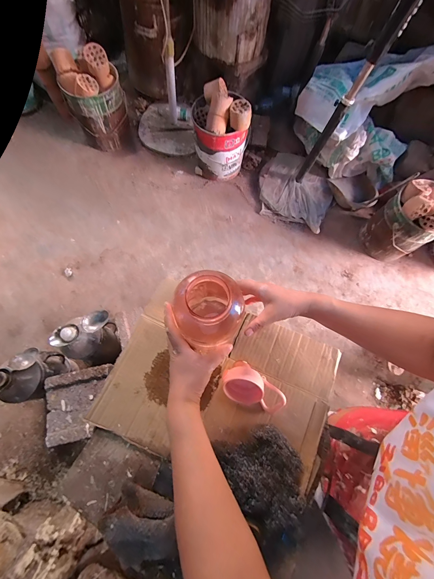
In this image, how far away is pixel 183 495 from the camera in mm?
266

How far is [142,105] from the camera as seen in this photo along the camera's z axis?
1.752 metres

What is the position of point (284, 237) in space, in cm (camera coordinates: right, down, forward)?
(38.3, -29.5, 143.1)

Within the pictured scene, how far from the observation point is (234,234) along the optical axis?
142.7 centimetres

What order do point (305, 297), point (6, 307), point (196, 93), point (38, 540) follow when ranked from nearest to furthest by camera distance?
point (305, 297) < point (38, 540) < point (6, 307) < point (196, 93)

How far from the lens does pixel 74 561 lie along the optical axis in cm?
43.0

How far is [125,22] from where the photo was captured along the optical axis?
1386 mm

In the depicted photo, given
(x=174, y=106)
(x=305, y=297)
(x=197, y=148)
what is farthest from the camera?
(x=174, y=106)

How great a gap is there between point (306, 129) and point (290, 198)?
1.719 feet

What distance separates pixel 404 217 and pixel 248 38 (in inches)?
48.28

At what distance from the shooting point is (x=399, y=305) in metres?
1.322

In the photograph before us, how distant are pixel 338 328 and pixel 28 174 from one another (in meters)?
1.918

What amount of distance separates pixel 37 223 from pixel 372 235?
72.54 inches

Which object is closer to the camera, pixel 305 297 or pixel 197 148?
pixel 305 297

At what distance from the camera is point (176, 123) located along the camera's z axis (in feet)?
5.418

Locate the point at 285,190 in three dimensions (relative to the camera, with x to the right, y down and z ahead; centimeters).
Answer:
(40.6, -58.1, 148.4)

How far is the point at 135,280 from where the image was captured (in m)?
1.315

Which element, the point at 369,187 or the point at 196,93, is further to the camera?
the point at 196,93

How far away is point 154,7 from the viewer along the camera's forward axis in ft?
4.292

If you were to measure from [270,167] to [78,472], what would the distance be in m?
1.700

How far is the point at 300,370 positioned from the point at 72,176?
171.8cm

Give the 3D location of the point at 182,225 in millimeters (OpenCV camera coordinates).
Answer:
(-198, -368, 1443)

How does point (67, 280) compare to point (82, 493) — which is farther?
point (67, 280)
